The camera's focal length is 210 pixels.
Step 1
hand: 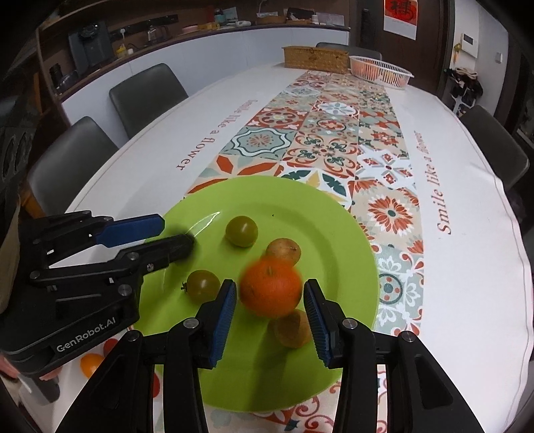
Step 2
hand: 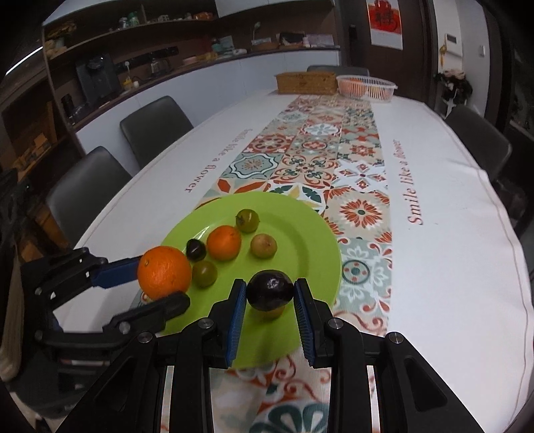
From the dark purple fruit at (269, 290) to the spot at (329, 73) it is 92.7 centimetres.
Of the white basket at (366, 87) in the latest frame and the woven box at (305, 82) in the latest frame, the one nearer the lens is the white basket.
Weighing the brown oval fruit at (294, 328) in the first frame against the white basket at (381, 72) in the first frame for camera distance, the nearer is the brown oval fruit.
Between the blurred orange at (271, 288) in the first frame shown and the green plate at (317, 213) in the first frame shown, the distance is 11.2 centimetres.
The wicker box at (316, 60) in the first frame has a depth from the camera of 57.9 centimetres.
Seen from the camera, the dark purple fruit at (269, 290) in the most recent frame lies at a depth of 10.9 centimetres.
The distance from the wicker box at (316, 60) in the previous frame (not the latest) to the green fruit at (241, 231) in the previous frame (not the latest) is 79.5 centimetres.
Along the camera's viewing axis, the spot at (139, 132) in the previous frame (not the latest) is 39.8 centimetres out.
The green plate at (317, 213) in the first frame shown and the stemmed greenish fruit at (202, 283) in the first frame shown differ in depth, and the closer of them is the stemmed greenish fruit.
